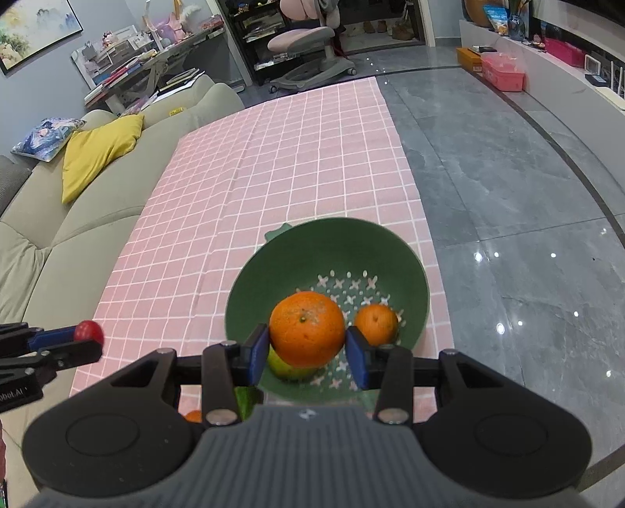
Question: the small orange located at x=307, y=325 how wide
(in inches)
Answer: about 1.4 inches

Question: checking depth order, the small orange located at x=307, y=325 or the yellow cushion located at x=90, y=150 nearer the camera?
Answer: the small orange

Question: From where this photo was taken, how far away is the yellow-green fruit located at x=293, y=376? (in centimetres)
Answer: about 27.4 centimetres

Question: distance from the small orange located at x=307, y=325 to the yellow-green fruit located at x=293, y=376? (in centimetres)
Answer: about 16.7 centimetres

